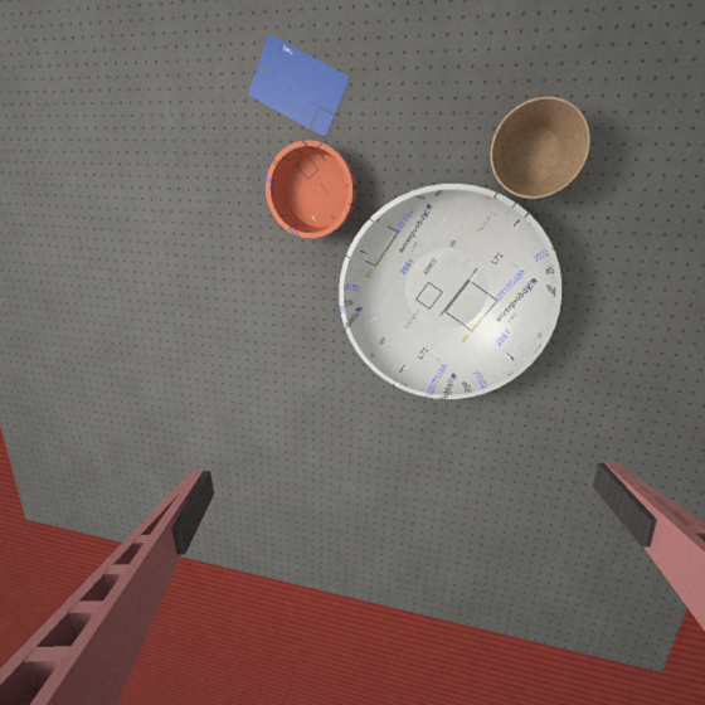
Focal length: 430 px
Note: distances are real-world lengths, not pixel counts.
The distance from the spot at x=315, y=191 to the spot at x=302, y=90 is 9.0 centimeters.
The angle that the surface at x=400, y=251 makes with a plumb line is 67°.
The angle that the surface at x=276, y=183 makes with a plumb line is 7°.
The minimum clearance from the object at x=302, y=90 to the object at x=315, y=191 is 1.2 centimeters.
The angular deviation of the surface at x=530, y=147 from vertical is 90°.
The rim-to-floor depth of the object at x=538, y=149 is 5.3 centimeters.
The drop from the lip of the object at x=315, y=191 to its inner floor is 3.2 centimeters.
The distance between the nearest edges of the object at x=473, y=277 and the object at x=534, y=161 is 0.5 centimeters.
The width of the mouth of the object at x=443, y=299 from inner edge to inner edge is 18.3 centimeters.
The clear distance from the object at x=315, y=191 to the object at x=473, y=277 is 2.2 centimeters.
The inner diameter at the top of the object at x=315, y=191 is 7.5 centimeters.
